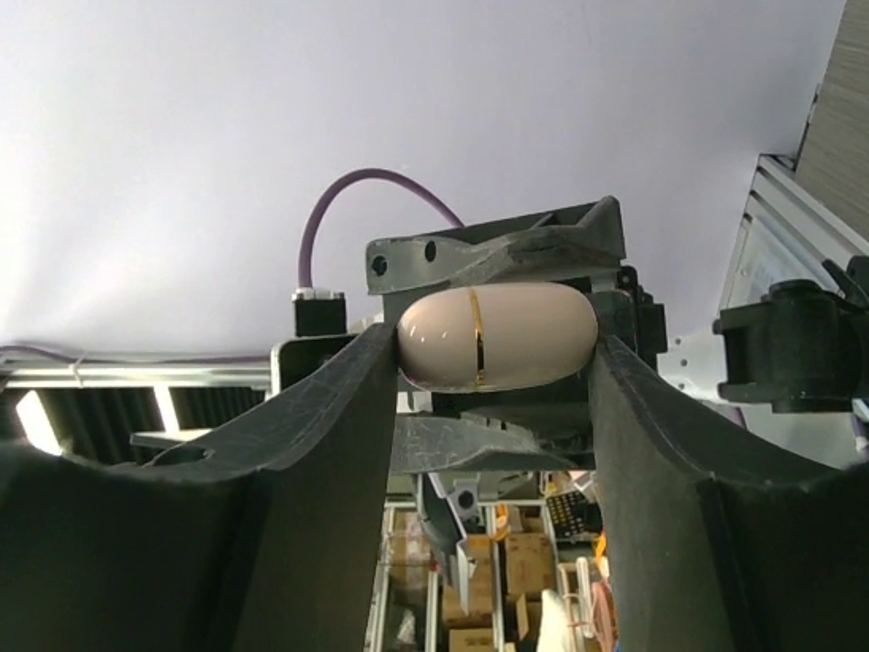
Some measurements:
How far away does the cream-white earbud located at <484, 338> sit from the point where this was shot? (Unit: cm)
13.3cm
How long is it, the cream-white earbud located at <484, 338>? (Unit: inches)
1.7in
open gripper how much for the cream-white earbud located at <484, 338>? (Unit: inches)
0.9in
